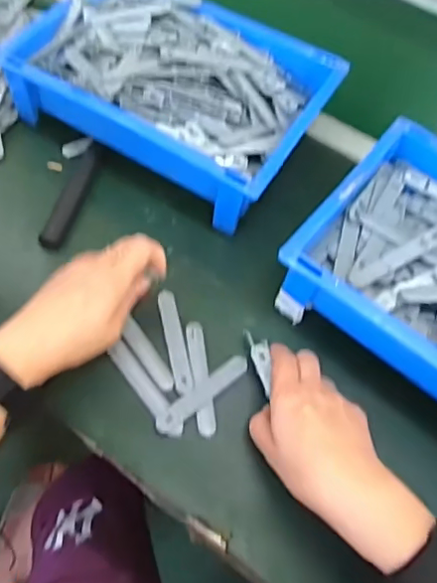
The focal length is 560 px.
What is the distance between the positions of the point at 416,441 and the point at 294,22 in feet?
5.867

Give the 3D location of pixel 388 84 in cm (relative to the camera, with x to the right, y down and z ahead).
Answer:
(55.6, -68.2, 180.3)

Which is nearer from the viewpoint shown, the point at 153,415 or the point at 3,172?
the point at 153,415

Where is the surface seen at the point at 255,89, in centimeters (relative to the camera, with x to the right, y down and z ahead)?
(3.8, -20.7, 55.2)

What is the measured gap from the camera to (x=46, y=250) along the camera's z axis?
520mm

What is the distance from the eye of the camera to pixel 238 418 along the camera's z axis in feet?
1.553

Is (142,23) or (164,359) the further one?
(142,23)

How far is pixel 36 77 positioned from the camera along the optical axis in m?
0.524

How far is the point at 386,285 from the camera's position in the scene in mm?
490

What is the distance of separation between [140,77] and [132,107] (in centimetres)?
3.0

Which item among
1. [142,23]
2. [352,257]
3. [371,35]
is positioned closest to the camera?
[352,257]

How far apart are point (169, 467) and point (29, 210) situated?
0.277 metres

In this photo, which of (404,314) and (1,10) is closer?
(404,314)

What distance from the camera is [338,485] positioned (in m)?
0.399

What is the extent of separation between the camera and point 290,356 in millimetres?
462

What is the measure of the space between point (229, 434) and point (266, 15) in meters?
1.871

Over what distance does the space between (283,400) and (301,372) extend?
1.44 inches

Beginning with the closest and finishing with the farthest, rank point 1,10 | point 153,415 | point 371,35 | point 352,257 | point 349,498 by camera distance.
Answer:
point 349,498 → point 153,415 → point 352,257 → point 1,10 → point 371,35

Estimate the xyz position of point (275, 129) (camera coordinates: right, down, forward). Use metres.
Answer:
(0.056, -0.163, 0.545)

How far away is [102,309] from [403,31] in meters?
1.646

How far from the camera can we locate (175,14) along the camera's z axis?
1.866 feet

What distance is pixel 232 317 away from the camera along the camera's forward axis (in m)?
0.514

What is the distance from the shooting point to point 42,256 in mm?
516
